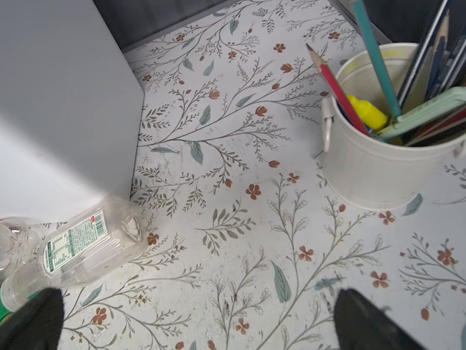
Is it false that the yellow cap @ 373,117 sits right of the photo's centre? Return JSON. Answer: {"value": "no"}
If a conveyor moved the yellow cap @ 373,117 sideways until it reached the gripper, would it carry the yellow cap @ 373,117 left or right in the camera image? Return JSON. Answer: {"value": "left"}
